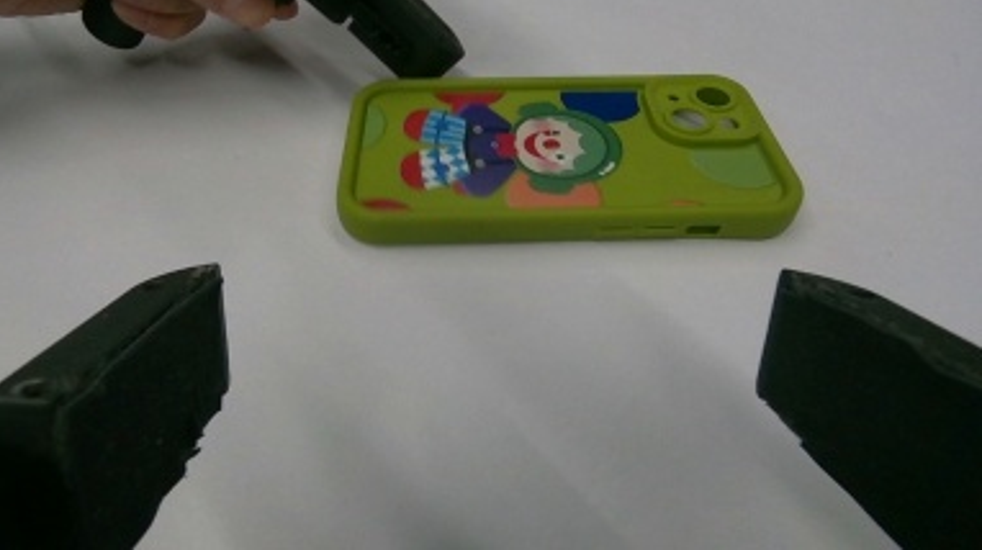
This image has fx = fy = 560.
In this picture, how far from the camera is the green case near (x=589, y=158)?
0.196 m

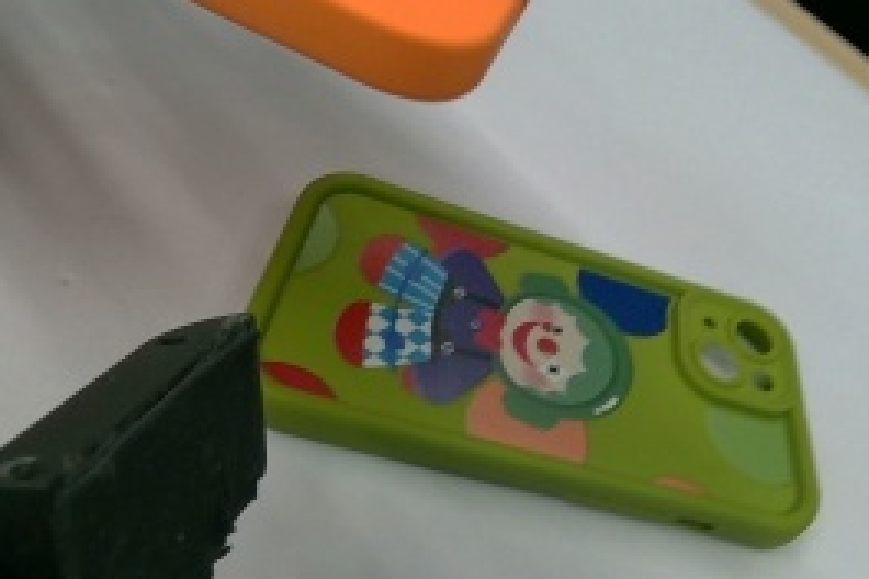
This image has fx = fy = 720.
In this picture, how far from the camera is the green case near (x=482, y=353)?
0.180 m

